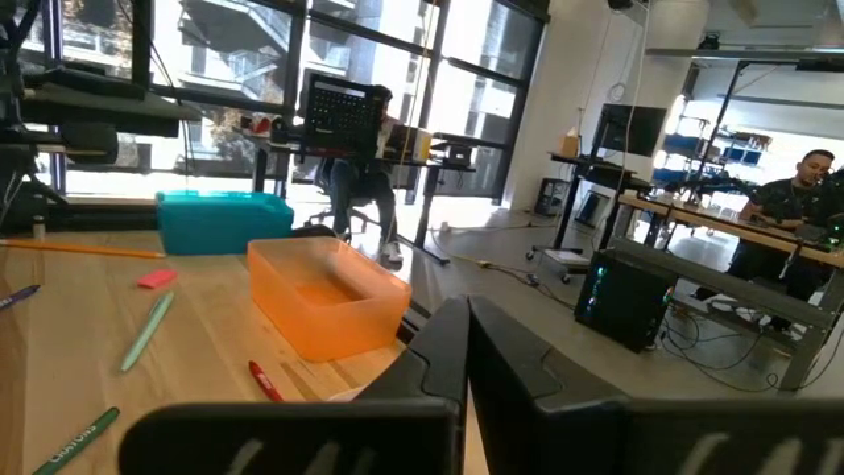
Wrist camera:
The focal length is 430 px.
Q: What does the computer tower near (628,290) measure across? Roughly is fine. Tell me briefly.
A: Something like 50 cm.
Q: Between the red crayon near (268,388) and the pink eraser near (156,279), what's the distance? Roughly is fine. Tell me briefly.
A: ~25 cm
Q: What's the distance to the teal pen near (160,309) from the camera position? Roughly is fine. Tell me briefly.
A: Roughly 45 cm from the viewpoint.
